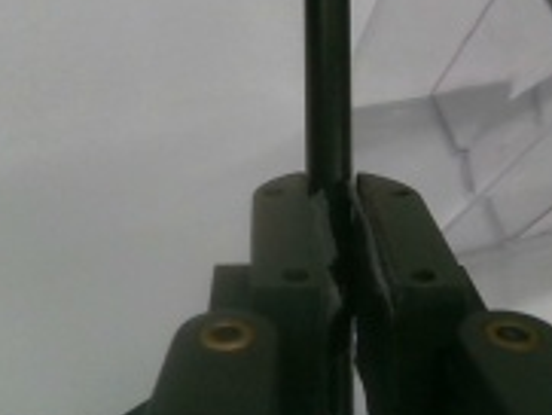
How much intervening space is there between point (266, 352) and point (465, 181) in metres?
0.094

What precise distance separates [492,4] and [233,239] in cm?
9.8

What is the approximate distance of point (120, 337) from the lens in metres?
0.174

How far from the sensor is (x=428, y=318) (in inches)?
2.99

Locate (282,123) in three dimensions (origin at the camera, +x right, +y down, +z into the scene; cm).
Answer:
(0.2, -2.7, 21.4)

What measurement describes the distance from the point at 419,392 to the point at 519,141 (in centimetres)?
7.4

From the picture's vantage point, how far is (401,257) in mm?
80

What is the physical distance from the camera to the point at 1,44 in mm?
206

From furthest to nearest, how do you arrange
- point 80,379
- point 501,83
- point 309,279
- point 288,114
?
point 288,114, point 80,379, point 501,83, point 309,279

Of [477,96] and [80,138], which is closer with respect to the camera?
[477,96]

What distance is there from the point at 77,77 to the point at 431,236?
0.154 metres

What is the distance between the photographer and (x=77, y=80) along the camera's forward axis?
0.675ft

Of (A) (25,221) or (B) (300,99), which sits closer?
(A) (25,221)

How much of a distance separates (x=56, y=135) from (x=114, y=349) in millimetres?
67

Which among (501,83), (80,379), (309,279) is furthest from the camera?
(80,379)

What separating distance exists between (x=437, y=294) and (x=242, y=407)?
2.7 cm

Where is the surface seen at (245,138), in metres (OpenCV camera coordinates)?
(-0.010, -0.022, 0.208)

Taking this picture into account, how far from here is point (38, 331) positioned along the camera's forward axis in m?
0.170

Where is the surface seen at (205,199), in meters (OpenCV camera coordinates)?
(-0.021, -0.002, 0.196)

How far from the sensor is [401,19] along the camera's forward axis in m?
0.161

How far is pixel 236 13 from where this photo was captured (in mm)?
230

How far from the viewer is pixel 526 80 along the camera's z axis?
122mm

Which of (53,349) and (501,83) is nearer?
(501,83)
